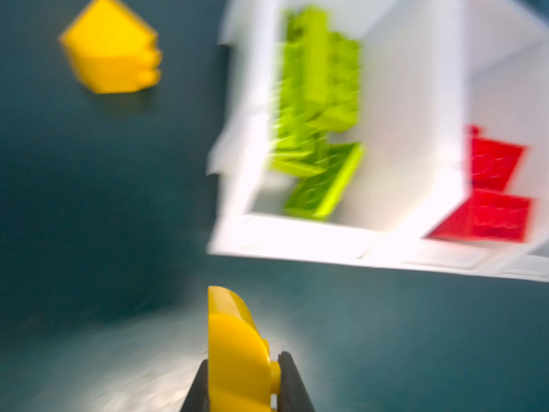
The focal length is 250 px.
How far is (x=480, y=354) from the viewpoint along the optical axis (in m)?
0.28

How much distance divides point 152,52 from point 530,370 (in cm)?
48.4

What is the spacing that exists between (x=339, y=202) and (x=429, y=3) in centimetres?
12.0

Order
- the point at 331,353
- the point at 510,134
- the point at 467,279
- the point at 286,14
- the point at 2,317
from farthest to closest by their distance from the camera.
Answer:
the point at 467,279, the point at 510,134, the point at 331,353, the point at 286,14, the point at 2,317

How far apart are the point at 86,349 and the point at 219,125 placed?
156 millimetres

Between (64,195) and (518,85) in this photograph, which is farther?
(518,85)

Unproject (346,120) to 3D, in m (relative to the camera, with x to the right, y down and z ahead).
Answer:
(0.051, -0.057, 0.197)

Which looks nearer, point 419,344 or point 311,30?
point 311,30

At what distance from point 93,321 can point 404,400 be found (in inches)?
10.34

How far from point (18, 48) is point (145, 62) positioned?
0.07m

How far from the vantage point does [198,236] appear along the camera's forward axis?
0.16 metres

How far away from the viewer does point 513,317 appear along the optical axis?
318 millimetres

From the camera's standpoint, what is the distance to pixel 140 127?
0.15m

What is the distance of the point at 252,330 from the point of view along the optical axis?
77 millimetres

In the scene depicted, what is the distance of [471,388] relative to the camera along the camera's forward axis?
0.27 meters

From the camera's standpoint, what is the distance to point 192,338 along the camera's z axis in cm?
15.0

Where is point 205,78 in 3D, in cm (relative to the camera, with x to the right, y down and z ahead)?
(-5.0, -8.4, 17.7)

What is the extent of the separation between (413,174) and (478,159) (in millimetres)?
74

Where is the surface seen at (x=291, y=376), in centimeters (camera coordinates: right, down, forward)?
(0.5, 5.2, 7.8)

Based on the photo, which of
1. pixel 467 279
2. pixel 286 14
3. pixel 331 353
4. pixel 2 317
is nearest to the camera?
pixel 2 317

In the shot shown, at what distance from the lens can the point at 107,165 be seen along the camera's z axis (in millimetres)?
139

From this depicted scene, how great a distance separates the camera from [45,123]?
127 mm

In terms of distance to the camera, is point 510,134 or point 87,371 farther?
point 510,134
